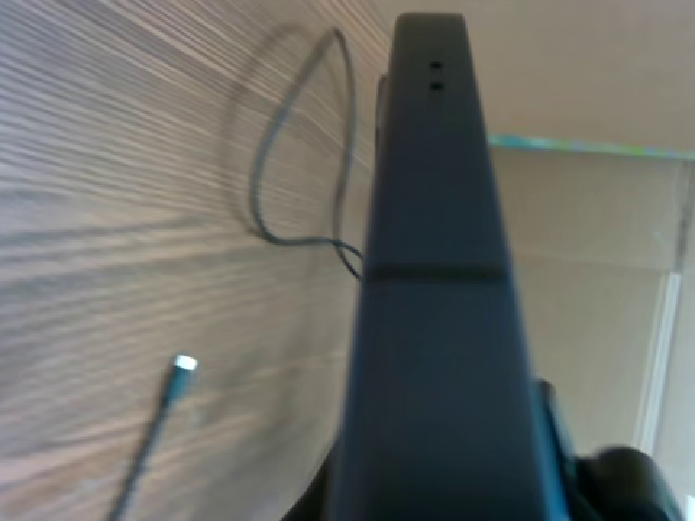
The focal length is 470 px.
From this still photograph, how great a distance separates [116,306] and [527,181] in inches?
34.02

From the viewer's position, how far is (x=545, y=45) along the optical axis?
20.57 inches

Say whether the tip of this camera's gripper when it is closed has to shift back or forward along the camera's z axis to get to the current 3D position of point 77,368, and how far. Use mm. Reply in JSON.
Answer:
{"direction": "forward", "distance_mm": 155}

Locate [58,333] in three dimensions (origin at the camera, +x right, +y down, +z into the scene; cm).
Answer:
(-13.8, 3.5, 23.8)

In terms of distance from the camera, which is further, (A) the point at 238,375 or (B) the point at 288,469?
(B) the point at 288,469

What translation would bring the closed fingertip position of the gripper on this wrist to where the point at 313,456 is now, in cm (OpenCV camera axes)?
(-4.5, 18.1, 42.5)

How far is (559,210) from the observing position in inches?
36.12

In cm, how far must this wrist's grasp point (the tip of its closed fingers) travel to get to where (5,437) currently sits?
20.9

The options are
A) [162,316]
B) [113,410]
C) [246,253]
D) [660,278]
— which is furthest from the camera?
[660,278]

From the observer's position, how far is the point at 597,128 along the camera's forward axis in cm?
77.1

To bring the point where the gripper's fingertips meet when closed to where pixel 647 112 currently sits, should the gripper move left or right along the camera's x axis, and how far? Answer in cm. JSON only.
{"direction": "right", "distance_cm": 43.9}

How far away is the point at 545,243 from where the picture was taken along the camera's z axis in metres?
0.927

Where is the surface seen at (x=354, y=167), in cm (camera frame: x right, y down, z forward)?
(0.8, -10.1, 51.3)

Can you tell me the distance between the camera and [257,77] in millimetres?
345

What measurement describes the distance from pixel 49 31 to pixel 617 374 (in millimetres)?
976

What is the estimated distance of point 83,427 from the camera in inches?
10.15

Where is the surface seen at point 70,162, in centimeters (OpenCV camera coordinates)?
(-12.9, -4.6, 23.2)

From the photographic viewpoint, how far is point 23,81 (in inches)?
8.24

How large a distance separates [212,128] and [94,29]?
0.291 feet

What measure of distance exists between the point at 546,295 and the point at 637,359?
0.679 feet

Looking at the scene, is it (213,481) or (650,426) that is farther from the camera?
(650,426)

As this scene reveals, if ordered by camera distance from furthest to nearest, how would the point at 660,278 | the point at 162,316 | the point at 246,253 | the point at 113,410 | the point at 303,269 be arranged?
1. the point at 660,278
2. the point at 303,269
3. the point at 246,253
4. the point at 162,316
5. the point at 113,410

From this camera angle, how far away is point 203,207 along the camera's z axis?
0.315 m

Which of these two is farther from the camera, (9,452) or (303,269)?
(303,269)

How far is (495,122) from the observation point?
846 millimetres

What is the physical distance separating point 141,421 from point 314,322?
21.1cm

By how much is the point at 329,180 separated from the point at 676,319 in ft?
2.483
